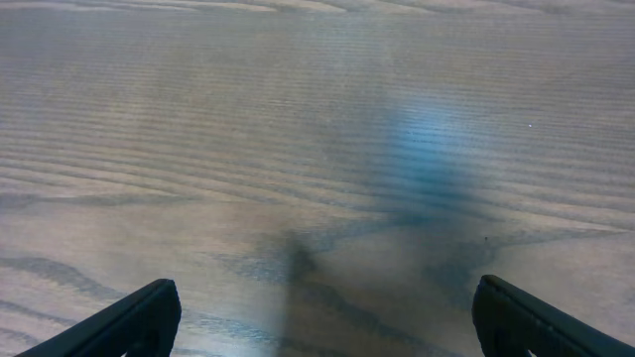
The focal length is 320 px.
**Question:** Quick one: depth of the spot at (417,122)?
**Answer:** 22.0 centimeters

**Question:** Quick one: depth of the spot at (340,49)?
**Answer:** 25.7 centimeters

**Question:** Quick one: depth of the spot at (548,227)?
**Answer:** 18.2 centimeters

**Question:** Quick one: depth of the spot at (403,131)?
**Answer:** 21.8 centimeters

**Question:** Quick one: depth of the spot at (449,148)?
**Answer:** 20.9 centimeters

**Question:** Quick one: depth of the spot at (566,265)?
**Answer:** 17.2 centimeters

